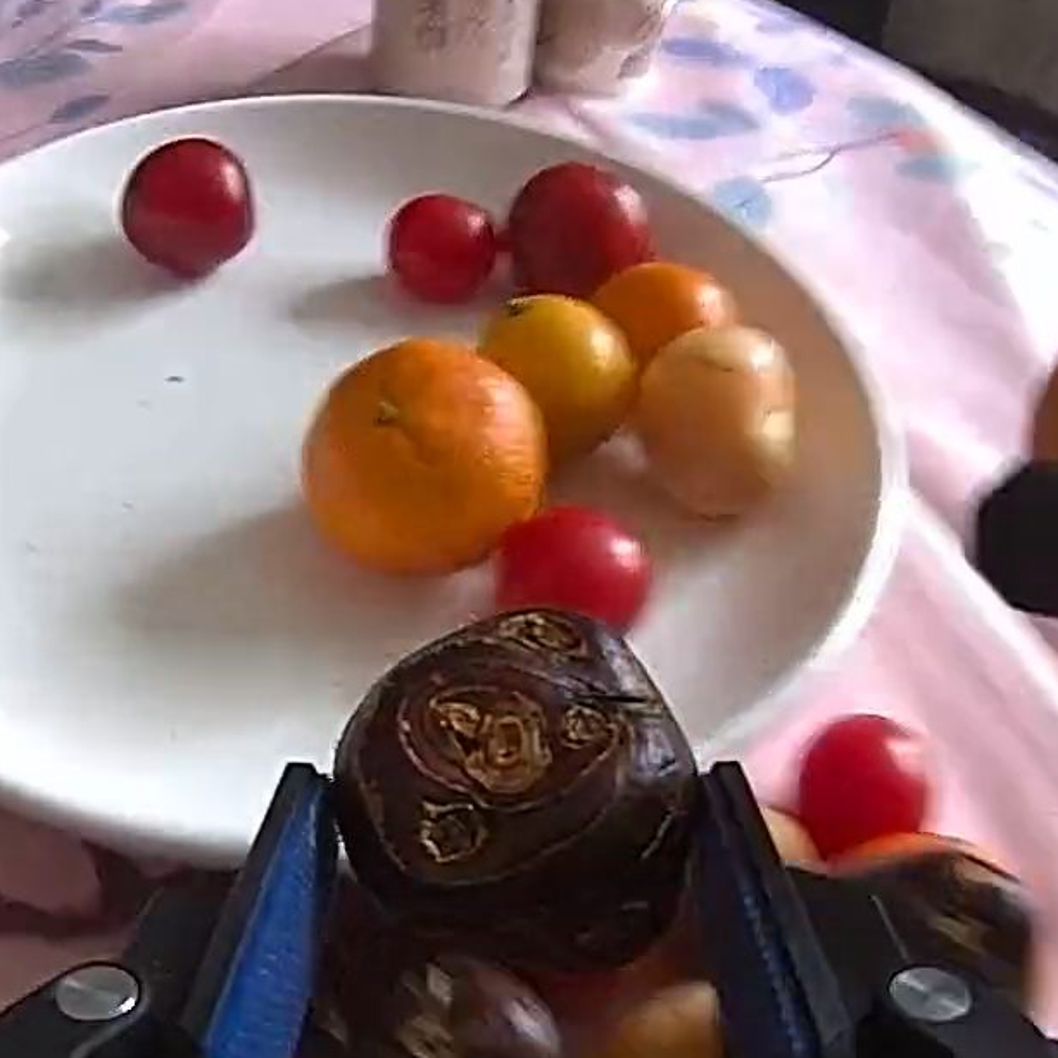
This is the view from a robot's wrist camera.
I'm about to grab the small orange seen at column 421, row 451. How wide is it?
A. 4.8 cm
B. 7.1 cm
A
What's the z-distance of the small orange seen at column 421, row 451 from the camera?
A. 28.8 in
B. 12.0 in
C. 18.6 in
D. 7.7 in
D
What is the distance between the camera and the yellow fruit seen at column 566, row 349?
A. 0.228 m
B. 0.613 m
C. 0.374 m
A
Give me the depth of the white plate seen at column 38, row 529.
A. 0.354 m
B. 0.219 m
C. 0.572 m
B
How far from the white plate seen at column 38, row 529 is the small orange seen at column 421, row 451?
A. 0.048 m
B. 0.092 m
B
